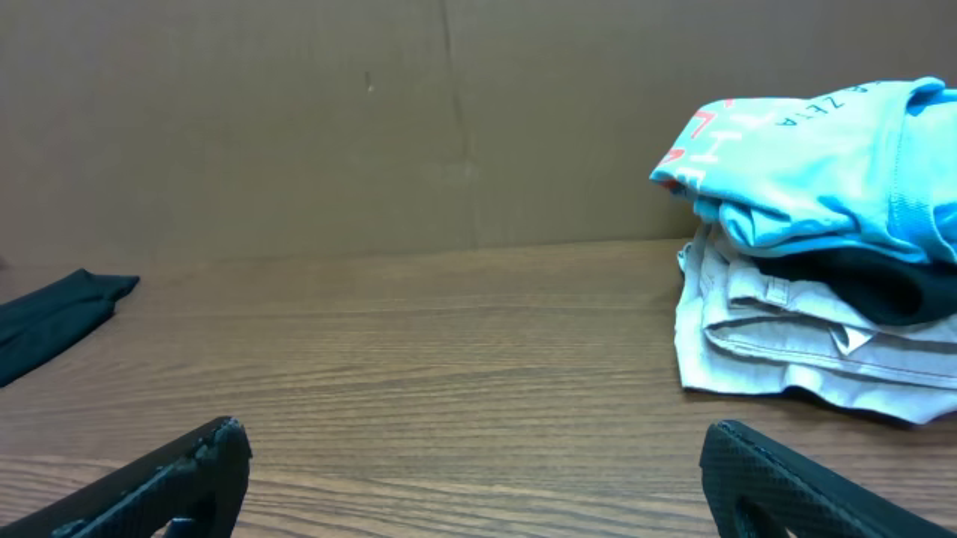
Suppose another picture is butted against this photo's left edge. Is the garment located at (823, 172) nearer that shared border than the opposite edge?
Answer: no
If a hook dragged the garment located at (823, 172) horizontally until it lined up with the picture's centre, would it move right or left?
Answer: left
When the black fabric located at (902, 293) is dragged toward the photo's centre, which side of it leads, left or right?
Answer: left
